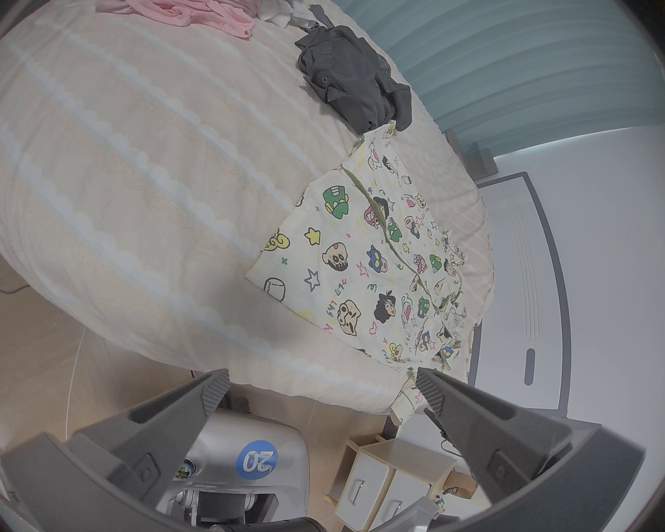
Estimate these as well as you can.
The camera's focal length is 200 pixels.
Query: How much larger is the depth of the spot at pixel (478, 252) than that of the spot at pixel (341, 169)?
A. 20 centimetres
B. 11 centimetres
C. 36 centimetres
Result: C
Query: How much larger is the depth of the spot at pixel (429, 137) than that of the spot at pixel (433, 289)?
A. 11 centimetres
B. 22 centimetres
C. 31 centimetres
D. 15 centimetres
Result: C
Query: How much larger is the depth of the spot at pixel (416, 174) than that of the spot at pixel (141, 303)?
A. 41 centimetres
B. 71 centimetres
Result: A
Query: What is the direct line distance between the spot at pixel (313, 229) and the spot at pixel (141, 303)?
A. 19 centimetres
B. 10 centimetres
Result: A
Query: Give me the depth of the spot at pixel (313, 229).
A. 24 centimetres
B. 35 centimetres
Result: A
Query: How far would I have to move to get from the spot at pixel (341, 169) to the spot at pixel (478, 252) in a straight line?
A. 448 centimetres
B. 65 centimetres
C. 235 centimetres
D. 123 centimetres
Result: B
